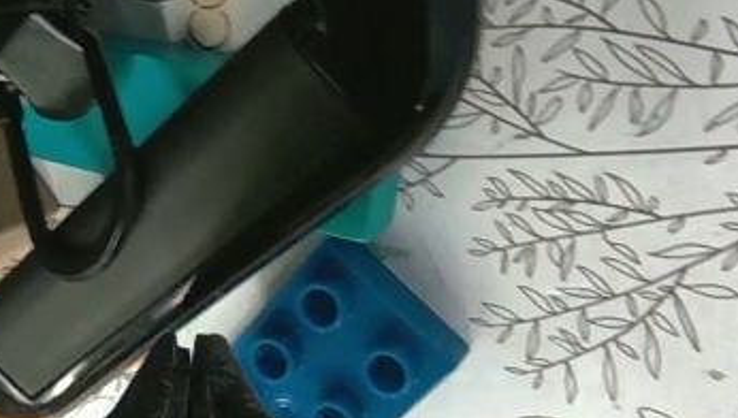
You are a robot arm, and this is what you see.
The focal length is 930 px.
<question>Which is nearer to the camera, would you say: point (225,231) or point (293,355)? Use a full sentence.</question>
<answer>The nearer to the camera, of point (225,231) and point (293,355), is point (225,231).</answer>
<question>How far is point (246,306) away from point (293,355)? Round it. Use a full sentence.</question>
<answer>The estimated distance from point (293,355) to point (246,306) is 2 centimetres.</answer>
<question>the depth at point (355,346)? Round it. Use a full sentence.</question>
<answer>Relative to the camera, point (355,346) sits at a depth of 17 centimetres.</answer>
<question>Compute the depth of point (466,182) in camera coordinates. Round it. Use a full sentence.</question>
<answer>The range from the camera to point (466,182) is 16 centimetres.</answer>
